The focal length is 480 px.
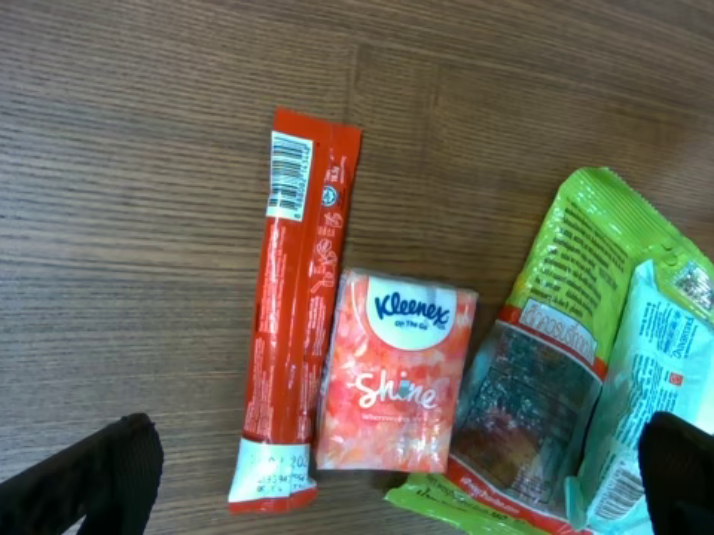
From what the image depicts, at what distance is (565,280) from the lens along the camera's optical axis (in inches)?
8.11

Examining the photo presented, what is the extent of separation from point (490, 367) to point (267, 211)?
11.3cm

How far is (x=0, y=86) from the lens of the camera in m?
0.166

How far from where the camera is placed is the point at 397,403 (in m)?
0.181

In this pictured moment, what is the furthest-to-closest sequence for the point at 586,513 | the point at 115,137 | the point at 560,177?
the point at 560,177 > the point at 586,513 > the point at 115,137

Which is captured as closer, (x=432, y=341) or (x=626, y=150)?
(x=432, y=341)

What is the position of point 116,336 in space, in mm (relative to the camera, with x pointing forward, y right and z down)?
(181, -85, 25)

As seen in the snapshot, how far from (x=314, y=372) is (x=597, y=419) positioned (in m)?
0.126

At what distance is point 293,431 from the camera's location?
0.605 ft

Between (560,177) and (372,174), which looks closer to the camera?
(372,174)

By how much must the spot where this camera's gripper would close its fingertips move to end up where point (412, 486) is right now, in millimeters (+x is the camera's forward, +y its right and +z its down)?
(112, 16, 61)

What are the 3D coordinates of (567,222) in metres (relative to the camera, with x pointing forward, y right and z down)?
(0.207, 0.094, -0.020)

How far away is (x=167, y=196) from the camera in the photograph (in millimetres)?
182

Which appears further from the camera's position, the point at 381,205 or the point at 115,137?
the point at 381,205

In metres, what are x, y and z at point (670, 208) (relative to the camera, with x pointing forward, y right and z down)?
(0.250, 0.173, -0.032)

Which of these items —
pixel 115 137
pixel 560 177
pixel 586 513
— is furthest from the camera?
pixel 560 177

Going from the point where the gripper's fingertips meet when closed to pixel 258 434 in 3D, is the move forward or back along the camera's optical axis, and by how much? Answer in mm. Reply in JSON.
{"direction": "forward", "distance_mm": 88}

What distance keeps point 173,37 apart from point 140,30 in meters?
0.010

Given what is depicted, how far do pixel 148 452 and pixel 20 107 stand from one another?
0.134 meters

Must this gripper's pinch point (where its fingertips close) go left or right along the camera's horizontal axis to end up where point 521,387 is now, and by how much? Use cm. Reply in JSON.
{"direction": "right", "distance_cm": 6.2}

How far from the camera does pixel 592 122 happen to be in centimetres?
23.2

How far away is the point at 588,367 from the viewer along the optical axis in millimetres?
206

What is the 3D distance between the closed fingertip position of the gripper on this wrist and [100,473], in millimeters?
51

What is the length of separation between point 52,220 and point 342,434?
12.5 centimetres

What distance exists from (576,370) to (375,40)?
0.164 metres

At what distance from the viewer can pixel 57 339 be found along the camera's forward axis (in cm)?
17.6

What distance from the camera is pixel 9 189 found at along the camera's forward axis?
0.169 metres
